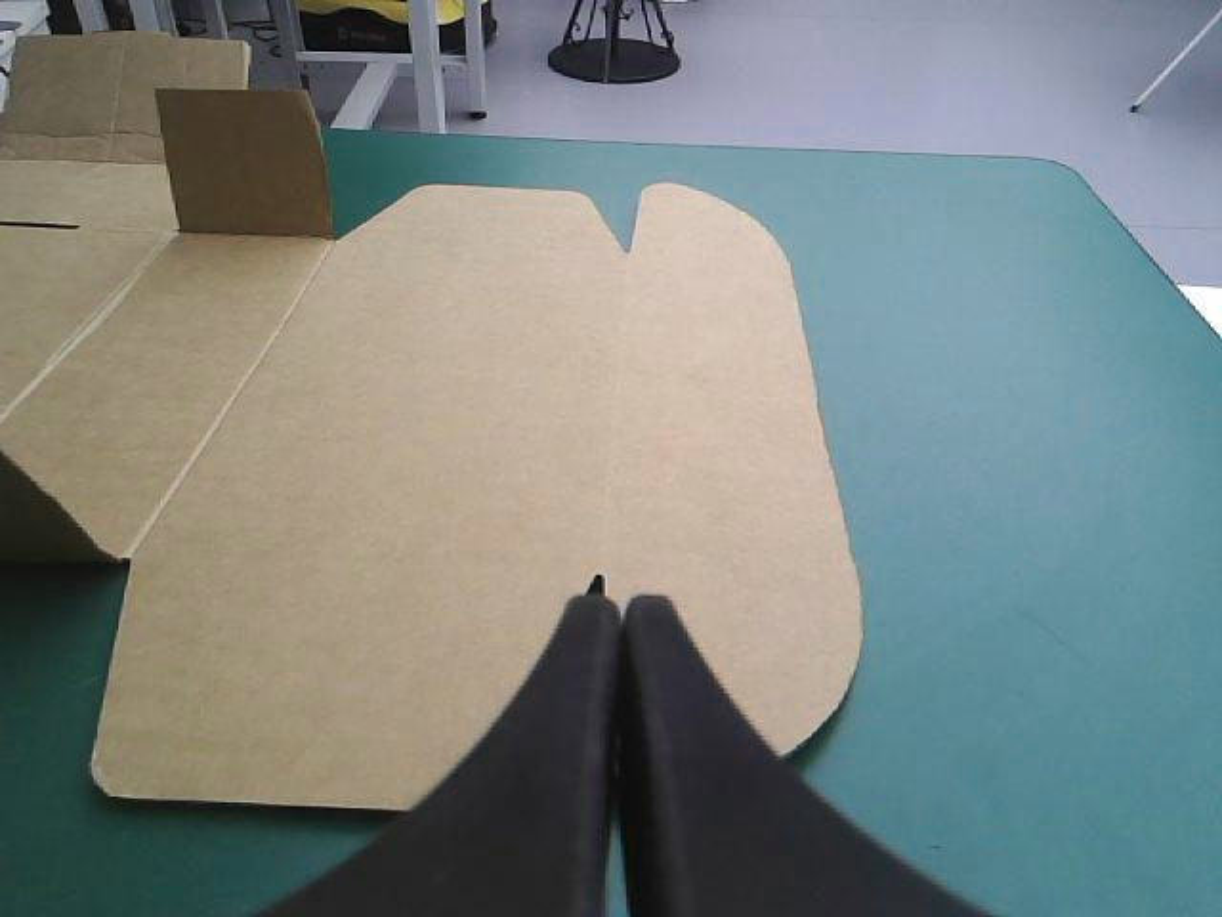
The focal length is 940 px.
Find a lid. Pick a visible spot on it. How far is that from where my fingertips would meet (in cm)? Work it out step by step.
Where the fingertips would meet: at (619, 661), depth ≈ 12.2 cm
Lid: at (535, 442), depth ≈ 42.0 cm
Ahead = object depth − fingertip depth = 42.0 − 12.2 = 29.8 cm
Right of the fingertips ≈ -3.4 cm
Down from the fingertips ≈ -1.9 cm
Straight-line distance = √(ahead² + right² + down²) = √(29.8² + (-3.4)² + (-1.9)²) = 30.1 cm
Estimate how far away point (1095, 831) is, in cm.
29.1
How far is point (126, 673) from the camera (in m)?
0.315
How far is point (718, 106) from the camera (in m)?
2.878
